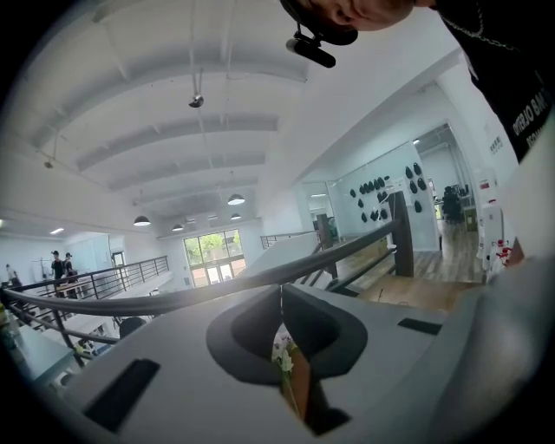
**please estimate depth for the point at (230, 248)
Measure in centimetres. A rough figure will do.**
579

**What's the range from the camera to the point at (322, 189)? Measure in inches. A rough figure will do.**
153

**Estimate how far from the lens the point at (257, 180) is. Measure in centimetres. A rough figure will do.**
516

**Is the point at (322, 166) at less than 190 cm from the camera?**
nope

